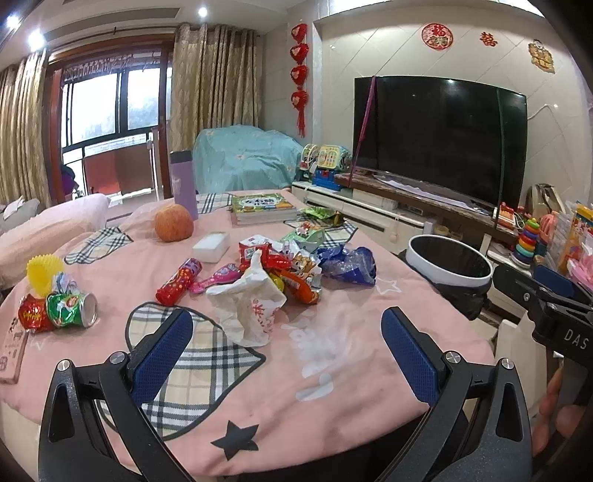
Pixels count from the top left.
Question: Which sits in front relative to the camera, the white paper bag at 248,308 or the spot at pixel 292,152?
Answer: the white paper bag at 248,308

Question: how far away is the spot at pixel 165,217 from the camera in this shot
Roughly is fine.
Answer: 45 centimetres

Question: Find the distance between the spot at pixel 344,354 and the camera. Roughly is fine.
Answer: 22 centimetres

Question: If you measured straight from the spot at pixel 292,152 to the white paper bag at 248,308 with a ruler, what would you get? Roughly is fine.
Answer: 184 centimetres

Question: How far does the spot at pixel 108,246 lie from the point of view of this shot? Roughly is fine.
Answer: 42 centimetres

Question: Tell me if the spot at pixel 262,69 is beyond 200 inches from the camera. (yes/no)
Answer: no

